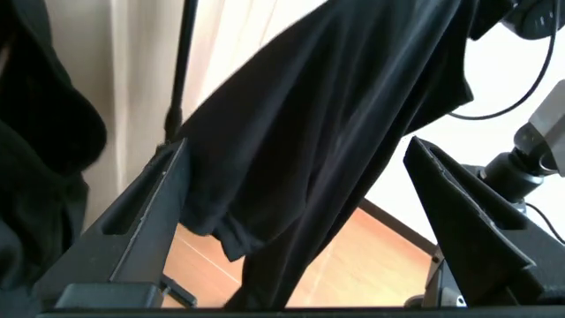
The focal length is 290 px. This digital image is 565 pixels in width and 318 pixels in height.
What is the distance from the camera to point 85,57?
1.791 ft

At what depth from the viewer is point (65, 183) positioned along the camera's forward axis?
0.872 feet

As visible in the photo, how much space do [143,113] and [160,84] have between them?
95 millimetres

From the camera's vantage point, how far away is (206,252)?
1.247 meters

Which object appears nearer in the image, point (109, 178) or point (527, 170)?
point (527, 170)

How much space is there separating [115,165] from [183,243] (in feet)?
1.752

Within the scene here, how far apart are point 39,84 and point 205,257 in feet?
3.492

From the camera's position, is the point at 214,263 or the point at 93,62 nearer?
the point at 93,62

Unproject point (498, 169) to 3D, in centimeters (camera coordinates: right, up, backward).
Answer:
(41.8, -1.8, -54.3)

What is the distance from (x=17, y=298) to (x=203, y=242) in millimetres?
1020

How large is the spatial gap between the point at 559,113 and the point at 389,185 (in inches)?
48.08

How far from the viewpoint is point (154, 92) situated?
794mm

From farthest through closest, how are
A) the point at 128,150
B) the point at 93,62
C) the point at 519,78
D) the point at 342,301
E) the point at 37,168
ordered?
the point at 342,301
the point at 519,78
the point at 128,150
the point at 93,62
the point at 37,168

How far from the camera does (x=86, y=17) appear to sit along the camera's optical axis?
0.497 m

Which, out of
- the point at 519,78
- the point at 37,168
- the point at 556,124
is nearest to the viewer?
the point at 37,168

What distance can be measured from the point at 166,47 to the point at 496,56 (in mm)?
1153

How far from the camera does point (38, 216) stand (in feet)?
0.794

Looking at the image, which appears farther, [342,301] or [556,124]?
[342,301]

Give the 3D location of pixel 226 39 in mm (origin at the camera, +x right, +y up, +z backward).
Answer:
(-166, 371, -880)

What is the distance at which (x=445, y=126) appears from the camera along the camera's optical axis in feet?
4.239

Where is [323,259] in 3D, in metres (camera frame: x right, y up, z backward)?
(0.217, -0.502, -1.439)

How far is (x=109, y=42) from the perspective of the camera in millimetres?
566

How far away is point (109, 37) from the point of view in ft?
1.824
